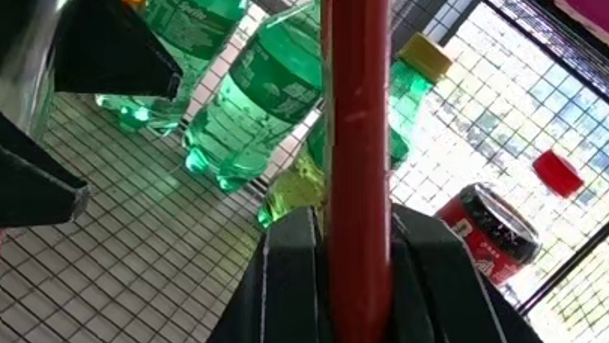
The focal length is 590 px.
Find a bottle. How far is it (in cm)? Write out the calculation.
Pixel: (271, 86)
Edge pixels: (231, 67), (303, 119)
Apparent span = √((303 - 231)² + (119 - 67)²) = 89 px
Real span ≈ 5.4 cm
Distance from the camera = focal length × real span / apparent span = 590 × 5.4 / 89 = 35.8 cm
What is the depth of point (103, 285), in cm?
26.2
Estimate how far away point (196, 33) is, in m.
0.344
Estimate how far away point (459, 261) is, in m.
0.073
